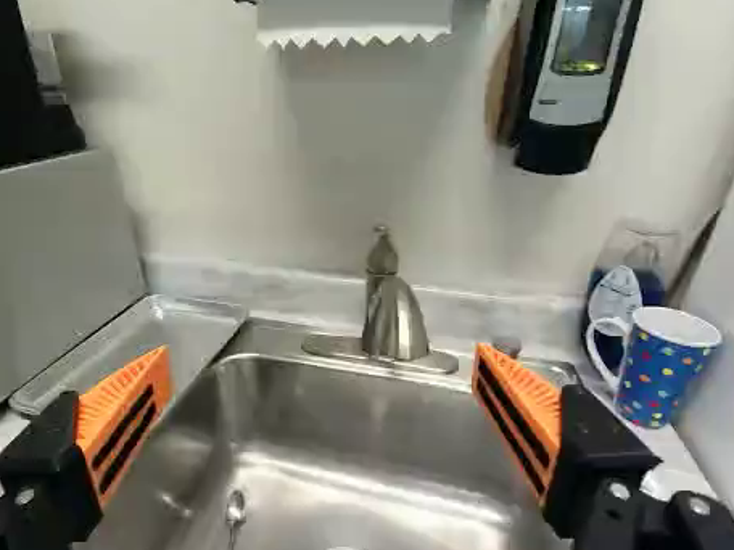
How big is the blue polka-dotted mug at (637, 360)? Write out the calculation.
True size: about 12.9 cm
Endpoints: (616, 392), (672, 309)
Apparent size = sqrt((672 - 616)^2 + (392 - 309)^2) = 100 px
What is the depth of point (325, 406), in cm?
65.1
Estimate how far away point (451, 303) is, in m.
0.667
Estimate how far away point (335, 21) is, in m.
0.385
